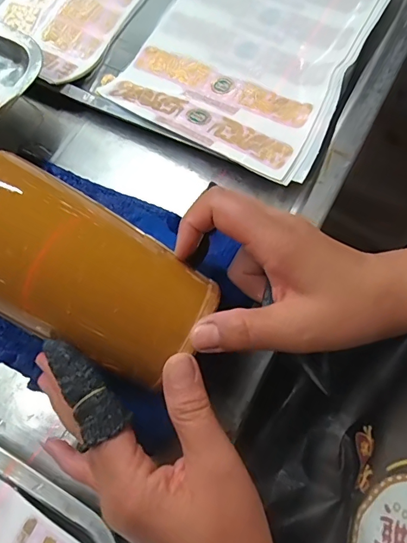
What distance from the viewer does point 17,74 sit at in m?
0.341

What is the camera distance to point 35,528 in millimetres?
285

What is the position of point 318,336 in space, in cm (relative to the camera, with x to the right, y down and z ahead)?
(6.0, 3.3, 22.8)

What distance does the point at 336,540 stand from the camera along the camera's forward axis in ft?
1.001

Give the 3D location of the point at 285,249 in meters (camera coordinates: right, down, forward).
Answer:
(0.043, -0.012, 0.227)

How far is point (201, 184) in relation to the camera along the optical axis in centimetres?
36.8

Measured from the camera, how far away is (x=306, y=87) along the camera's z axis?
0.378 meters

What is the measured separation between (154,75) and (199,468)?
337 millimetres

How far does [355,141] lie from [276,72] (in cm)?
9.9

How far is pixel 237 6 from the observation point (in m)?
0.422

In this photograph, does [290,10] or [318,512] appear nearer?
[318,512]

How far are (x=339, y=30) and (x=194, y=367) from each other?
350mm

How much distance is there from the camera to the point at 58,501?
285mm

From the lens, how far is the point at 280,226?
23.4 cm

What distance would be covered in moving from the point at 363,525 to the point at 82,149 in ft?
1.154

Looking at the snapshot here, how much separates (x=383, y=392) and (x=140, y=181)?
249 mm

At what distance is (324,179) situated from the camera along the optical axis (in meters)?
0.362

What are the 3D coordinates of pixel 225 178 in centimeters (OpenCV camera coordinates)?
(1.9, -8.2, 36.9)

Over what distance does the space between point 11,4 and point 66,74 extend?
0.119 metres

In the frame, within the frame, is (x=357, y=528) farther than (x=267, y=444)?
No

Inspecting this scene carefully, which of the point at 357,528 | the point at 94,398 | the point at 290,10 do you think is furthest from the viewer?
the point at 290,10

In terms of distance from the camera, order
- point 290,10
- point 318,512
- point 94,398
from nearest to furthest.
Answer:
point 94,398, point 318,512, point 290,10
